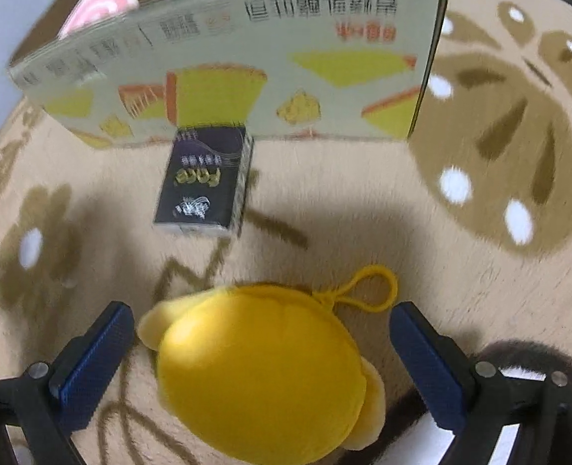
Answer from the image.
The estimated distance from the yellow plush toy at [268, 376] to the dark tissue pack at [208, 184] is 102 mm.
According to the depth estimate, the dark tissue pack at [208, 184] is 160 mm from the camera.
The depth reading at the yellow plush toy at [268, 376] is 106 mm.
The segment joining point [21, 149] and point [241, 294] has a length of 321 mm.
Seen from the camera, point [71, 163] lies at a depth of 214 mm.
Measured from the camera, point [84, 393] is 63 mm away.
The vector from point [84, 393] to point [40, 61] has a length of 162 mm.
